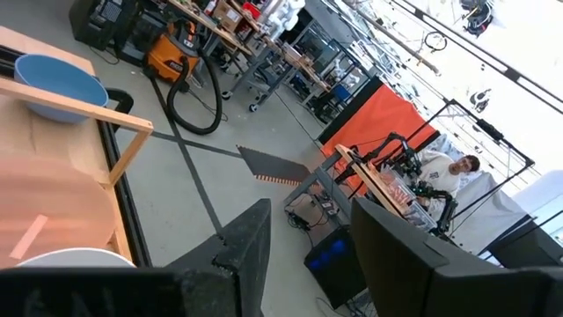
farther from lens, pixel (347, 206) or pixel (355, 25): Pixel (355, 25).
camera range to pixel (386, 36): 15.7 ft.
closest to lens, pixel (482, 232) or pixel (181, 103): Pixel (181, 103).
